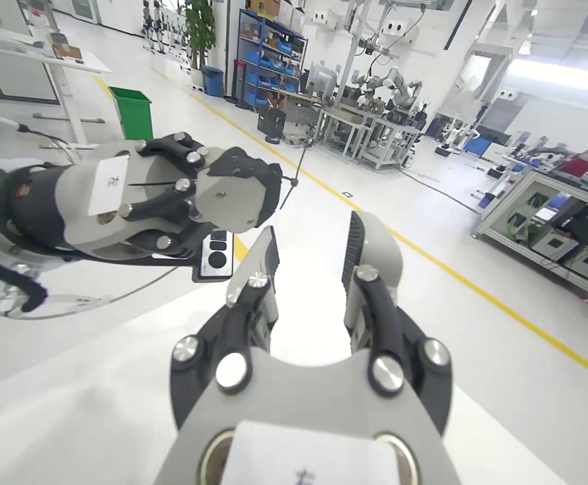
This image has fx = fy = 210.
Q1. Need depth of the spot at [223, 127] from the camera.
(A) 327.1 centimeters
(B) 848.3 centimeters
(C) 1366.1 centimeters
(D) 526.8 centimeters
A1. A

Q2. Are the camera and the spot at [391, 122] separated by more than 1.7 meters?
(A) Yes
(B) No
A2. A

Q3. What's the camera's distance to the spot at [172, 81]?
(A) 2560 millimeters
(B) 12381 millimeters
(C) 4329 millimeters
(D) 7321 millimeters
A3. C

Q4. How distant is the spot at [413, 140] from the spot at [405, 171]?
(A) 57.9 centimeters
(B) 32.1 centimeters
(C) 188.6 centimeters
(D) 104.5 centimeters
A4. A

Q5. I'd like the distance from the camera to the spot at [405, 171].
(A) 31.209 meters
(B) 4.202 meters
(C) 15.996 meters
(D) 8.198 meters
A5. B

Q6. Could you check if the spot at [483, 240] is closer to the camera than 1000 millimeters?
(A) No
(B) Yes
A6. A

